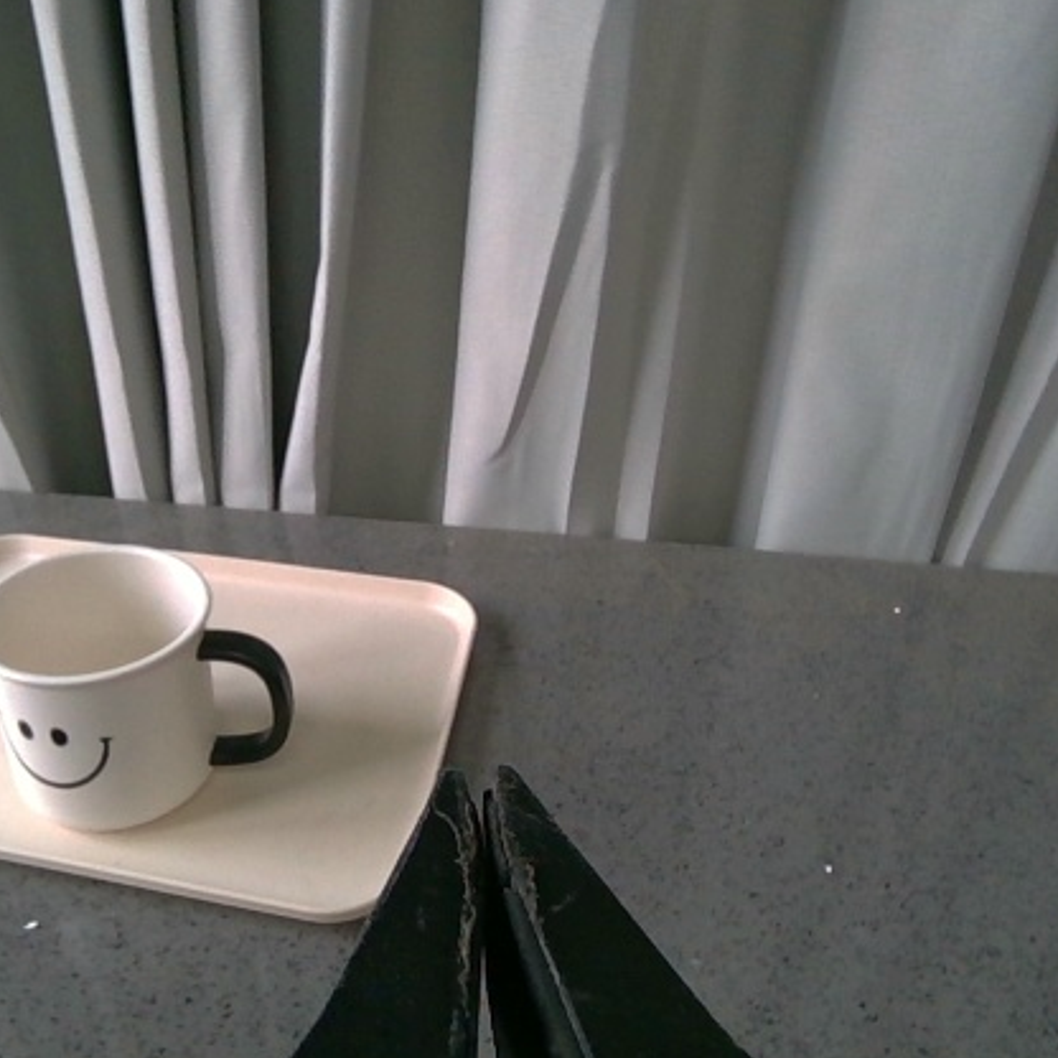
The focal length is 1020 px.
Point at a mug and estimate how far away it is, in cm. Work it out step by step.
Location: (87, 642)
Opposite edges: (65, 555), (188, 800)
Apparent size = sqrt((188 - 65)^2 + (800 - 555)^2) = 274 px
True size: about 11.6 cm
Distance from the camera = focal length * true size / apparent size = 1020 * 11.6 / 274 = 43.2 cm
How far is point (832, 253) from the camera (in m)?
0.496
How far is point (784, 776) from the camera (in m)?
0.444
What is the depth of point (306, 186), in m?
0.536
